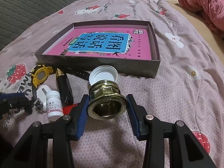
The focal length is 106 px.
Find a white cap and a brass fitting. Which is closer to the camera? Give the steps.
White cap: pixel (103, 74), depth ≈ 19.1 cm
Brass fitting: pixel (107, 101), depth ≈ 9.6 cm
Compare the depths: 9.6 < 19.1
Closer: brass fitting
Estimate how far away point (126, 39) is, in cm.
29.3
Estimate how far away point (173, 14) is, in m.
0.383
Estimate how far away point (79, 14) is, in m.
0.526
